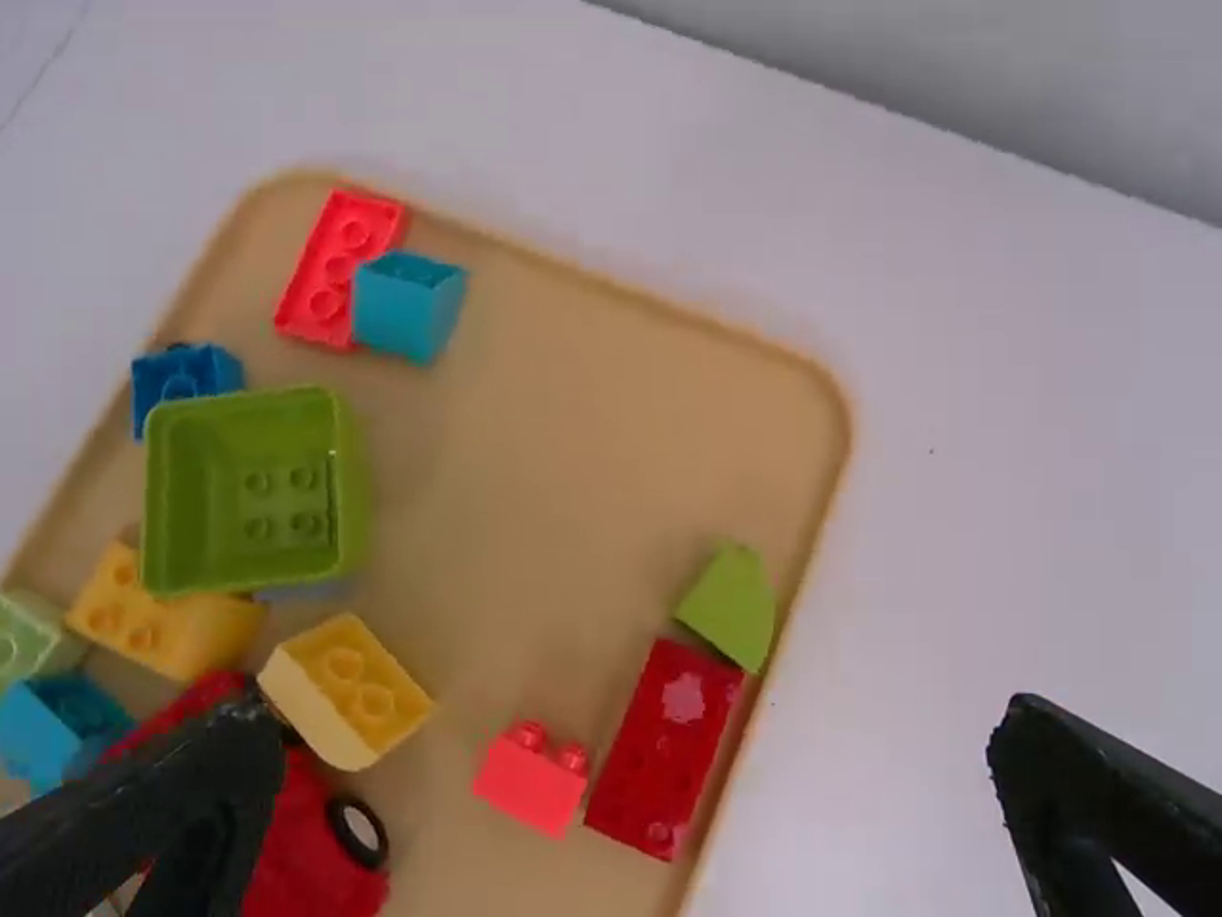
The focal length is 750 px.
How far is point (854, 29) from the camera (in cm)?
32.7
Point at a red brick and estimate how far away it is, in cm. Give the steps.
Location: (665, 751)
Edges: (626, 843), (707, 651)
Apparent span = √((707 - 626)² + (843 - 651)²) = 208 px
Real span ≈ 6.5 cm
Distance = focal length × real span / apparent span = 750 × 6.5 / 208 = 23.4 cm
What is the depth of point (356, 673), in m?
0.245
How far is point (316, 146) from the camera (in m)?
0.324
